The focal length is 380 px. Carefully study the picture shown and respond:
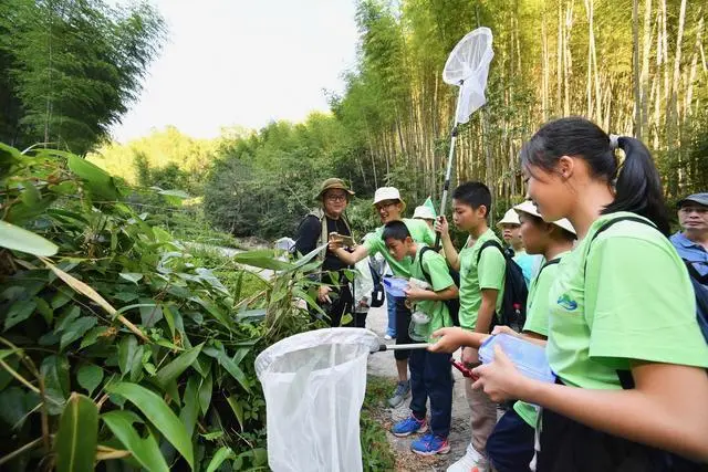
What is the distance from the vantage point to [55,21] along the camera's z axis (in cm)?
661

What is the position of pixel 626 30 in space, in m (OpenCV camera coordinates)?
(5.36, -4.05, 7.38)

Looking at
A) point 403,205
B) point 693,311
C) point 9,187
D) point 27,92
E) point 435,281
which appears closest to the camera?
point 693,311

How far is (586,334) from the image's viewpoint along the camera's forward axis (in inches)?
30.3

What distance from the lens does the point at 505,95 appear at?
840 centimetres

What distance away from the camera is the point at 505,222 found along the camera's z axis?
126 inches

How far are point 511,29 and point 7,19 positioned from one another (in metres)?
9.69

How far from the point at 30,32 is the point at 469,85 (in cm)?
753

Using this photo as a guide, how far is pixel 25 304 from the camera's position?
2.96 ft

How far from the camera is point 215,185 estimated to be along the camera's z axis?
16938 mm

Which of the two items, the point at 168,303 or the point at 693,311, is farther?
the point at 168,303

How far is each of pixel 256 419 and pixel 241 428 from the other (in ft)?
0.32

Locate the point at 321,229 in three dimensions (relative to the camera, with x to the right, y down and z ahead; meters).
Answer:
(-0.26, -0.05, 2.98)

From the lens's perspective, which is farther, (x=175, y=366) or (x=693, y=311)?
(x=175, y=366)

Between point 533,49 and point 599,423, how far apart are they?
1058 cm

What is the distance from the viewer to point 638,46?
271 inches

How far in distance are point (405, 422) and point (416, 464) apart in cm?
36

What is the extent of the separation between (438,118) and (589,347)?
11225 millimetres

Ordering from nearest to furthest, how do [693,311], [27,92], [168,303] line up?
[693,311], [168,303], [27,92]

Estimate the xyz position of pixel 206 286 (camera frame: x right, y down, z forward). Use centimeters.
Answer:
(-56, 19, 143)

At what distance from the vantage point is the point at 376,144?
1628 cm

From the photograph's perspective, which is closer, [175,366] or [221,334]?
[175,366]

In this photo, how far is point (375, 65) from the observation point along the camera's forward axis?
34.7 ft
